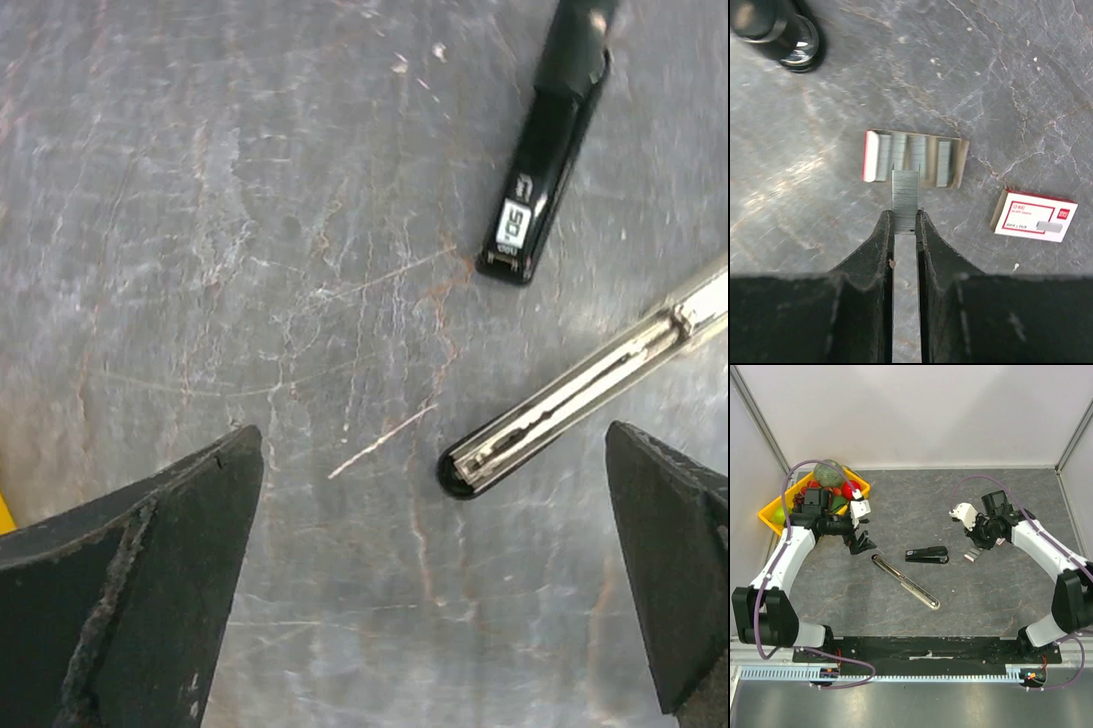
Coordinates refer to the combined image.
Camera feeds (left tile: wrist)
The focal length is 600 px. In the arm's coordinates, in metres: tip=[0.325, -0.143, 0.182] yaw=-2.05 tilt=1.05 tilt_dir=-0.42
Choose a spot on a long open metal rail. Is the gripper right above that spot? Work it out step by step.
Long open metal rail: pixel (675, 326)
Spot straight below the gripper: (467, 458)
Error right in the image ~ 0.103 m
Error up in the image ~ 0.064 m
Image right, in the arm's axes = (cos(yaw), sin(yaw)) = (cos(-2.05), sin(-2.05)) = (-0.461, -0.887)
Image up, in the arm's axes = (-sin(yaw), cos(yaw)) = (0.887, -0.461)
Move = error right * image right + error up * image up = 0.103 * (-0.461, -0.887) + 0.064 * (0.887, -0.461) = (0.009, -0.121) m
Target = tip + move = (0.325, -0.143) + (0.009, -0.121) = (0.334, -0.264) m
Distance to move = sqrt(0.009**2 + (-0.121)**2) = 0.121 m
Lined up (within 0.02 m)? 0.121 >= 0.02, so no
